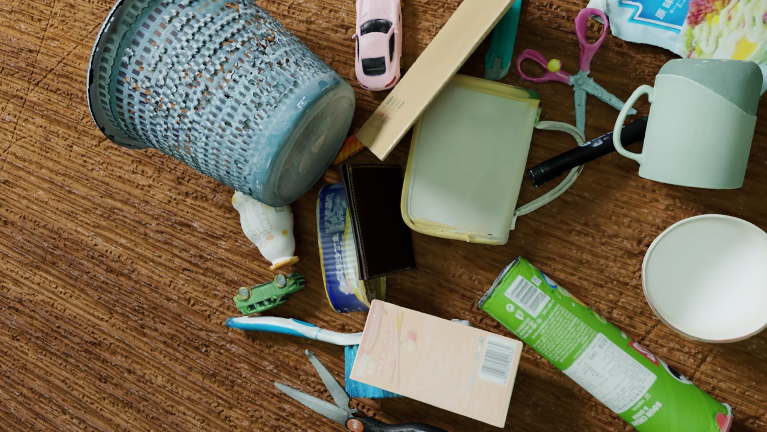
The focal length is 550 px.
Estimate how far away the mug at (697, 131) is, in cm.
49.4
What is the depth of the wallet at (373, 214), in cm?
59.2
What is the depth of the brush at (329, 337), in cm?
63.1
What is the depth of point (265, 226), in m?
0.621
